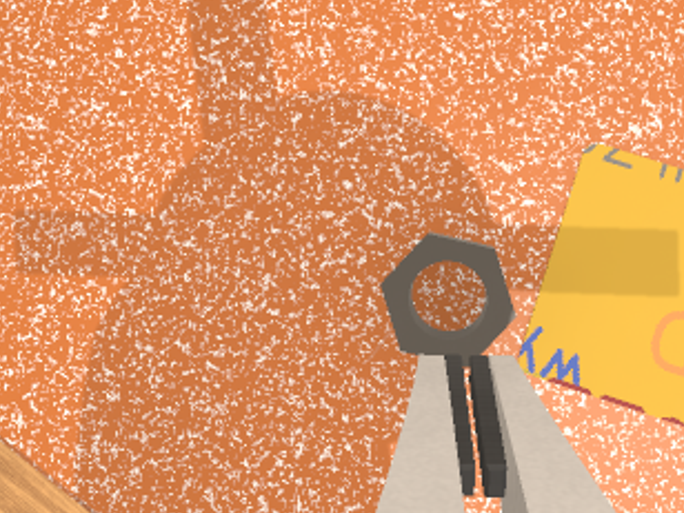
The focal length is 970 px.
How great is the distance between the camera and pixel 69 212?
23.0 centimetres

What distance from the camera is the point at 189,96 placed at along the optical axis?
22.5cm

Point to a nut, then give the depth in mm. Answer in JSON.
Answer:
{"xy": [438, 338], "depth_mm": 207}

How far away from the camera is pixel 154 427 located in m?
0.230

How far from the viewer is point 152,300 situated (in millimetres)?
229

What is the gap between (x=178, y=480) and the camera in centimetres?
23.0

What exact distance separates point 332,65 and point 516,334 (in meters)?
0.074

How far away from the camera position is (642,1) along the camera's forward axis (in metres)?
0.210

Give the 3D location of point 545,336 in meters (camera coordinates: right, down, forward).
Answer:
(0.045, 0.018, 0.217)

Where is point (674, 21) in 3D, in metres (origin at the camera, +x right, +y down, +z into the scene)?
(0.075, -0.053, 0.210)

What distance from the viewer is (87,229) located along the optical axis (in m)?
0.230

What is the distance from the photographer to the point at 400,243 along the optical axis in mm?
221

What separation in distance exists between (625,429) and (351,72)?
10.1cm
